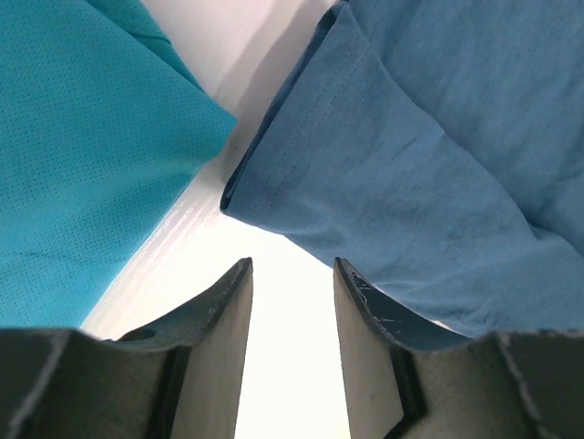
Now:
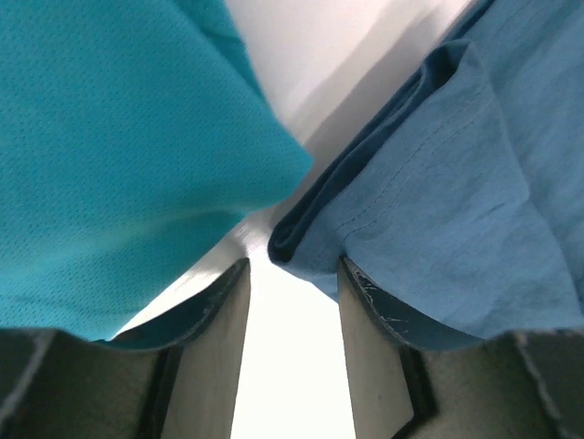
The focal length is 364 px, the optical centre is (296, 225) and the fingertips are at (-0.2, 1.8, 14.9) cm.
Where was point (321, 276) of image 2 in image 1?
[264, 222]
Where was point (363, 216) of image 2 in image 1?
[283, 163]
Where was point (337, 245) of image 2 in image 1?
[271, 193]
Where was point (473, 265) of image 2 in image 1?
[410, 202]
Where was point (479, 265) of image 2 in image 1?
[417, 202]
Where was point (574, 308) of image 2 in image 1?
[524, 232]
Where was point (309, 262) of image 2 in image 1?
[250, 211]
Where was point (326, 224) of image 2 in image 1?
[255, 175]
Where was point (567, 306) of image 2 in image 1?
[517, 231]
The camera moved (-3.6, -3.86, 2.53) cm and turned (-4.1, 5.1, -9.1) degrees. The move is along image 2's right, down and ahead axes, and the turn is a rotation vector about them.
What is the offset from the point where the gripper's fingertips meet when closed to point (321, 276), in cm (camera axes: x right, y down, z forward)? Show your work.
In image 1: (264, 222)
Lens distortion: small
With the camera's turn undone = (264, 222) rotated by (4.1, -5.1, 9.1) degrees = (234, 188)
Parallax in y = 188 - 276 = -88 px
Pixels from centre = 188 - 225 = -37 px
Depth = (focal length * move down - pixels from centre * move ahead) / parallax = (364 * (-3.86) - (-37) * 2.53) / (-88) = (-1405.04 - (-93.61)) / (-88) = -1311.43 / (-88) = 14.9 cm
Right of the camera = (x - centre x) * depth / focal length = (321 - 296) * 14.9 / 364 = 1.0 cm
Down from the camera = (y - centre y) * depth / focal length = (276 - 225) * 14.9 / 364 = 2.1 cm
Offset = (right, down, depth) - fingertips = (1.0, 2.1, 14.9) - (-0.2, 1.8, 14.9) = (1.2, 0.3, 0.0) cm
Between the fingers? yes
